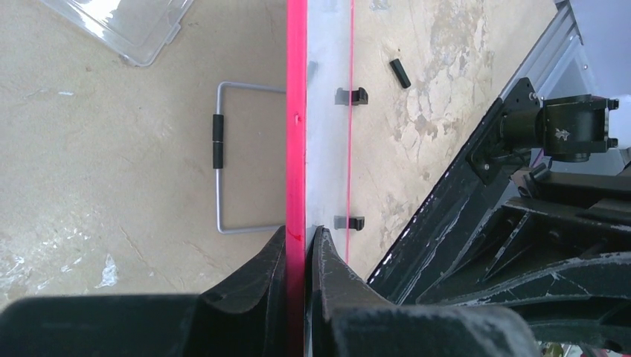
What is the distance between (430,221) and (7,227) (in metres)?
0.47

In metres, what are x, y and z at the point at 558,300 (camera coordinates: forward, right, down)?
(0.143, 0.107, 0.054)

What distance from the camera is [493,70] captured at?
0.52 meters

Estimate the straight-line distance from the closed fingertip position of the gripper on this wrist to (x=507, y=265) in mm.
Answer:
113

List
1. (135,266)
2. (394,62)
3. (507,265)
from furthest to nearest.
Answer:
(394,62)
(135,266)
(507,265)

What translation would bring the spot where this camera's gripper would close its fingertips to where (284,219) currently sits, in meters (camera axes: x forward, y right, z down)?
(0.216, -0.033, 0.019)

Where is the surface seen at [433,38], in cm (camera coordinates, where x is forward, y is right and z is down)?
(45.0, 16.0, -20.3)

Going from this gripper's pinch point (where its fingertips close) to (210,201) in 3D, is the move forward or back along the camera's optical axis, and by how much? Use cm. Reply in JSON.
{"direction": "forward", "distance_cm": 17.5}

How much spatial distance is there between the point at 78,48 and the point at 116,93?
42 mm

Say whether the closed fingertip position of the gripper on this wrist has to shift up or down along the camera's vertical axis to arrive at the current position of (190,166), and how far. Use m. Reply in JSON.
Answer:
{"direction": "up", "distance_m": 0.038}

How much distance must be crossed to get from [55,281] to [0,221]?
63mm

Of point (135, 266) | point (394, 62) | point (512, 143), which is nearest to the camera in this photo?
point (135, 266)

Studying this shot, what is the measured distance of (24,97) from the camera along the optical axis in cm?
24.8

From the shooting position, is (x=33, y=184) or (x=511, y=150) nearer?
(x=33, y=184)

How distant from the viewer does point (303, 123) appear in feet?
0.33

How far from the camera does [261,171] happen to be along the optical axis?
347 millimetres

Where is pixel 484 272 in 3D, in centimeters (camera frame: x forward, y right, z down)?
(17.3, 8.9, 5.0)

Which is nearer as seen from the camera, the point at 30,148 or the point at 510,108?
the point at 30,148

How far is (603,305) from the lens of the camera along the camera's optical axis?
137 mm

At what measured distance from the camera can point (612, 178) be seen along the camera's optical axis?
14.7cm

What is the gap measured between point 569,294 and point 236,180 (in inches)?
11.13

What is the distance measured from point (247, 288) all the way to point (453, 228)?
0.47 meters

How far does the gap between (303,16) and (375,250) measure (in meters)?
0.37

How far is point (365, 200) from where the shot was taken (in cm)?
41.7

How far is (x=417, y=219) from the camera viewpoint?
1.514 ft

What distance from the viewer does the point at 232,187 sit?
0.33 metres

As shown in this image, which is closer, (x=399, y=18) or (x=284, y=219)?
(x=284, y=219)
